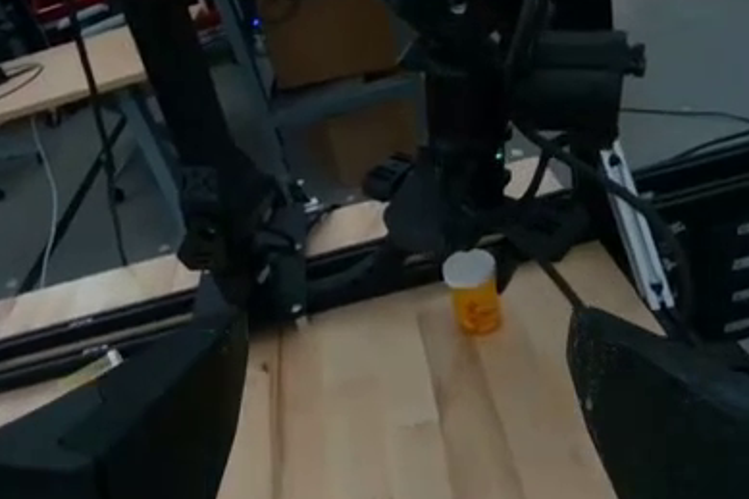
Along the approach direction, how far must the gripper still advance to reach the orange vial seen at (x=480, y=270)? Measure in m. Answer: 0.396 meters
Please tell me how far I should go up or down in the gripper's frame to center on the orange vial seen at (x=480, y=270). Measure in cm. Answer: Down 16.0 centimeters
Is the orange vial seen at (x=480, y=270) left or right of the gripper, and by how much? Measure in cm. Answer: Right 9.0 centimeters
